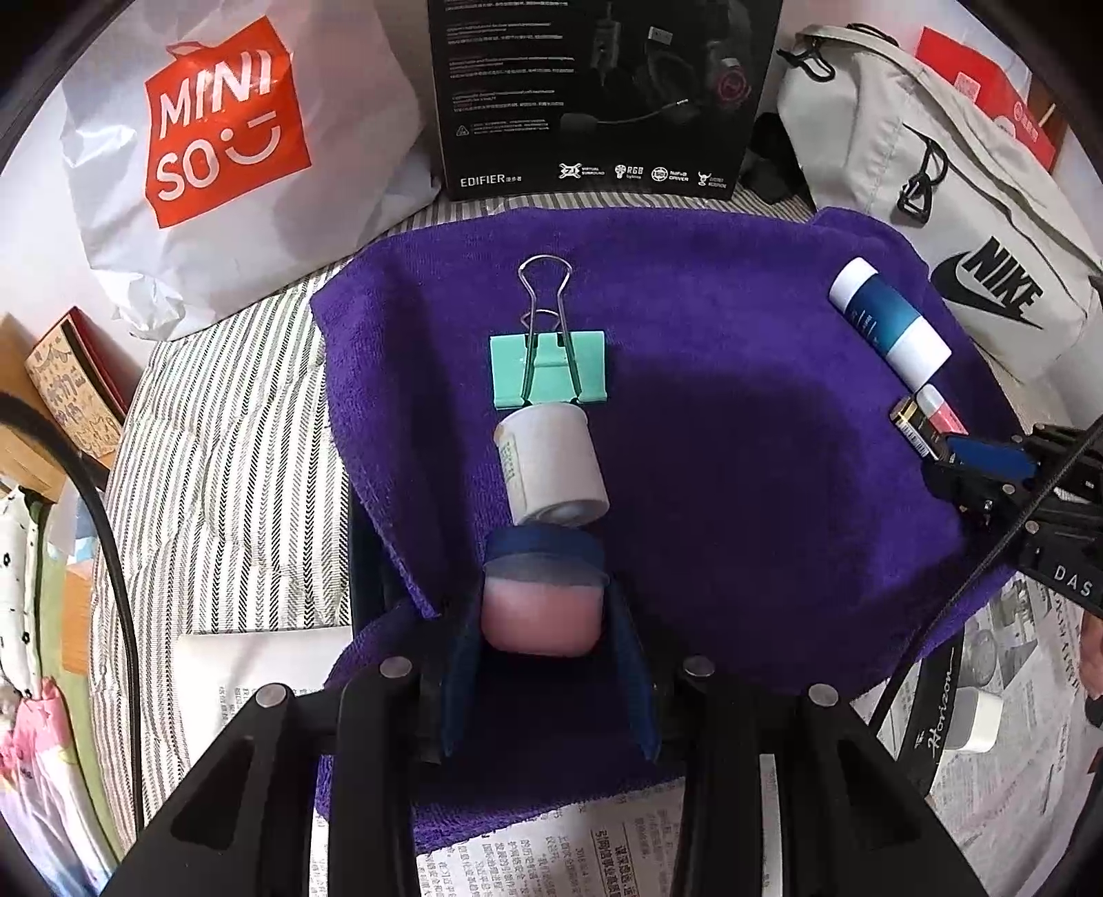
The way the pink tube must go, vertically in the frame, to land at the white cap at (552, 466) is up.
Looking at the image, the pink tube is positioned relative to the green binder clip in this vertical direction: down.
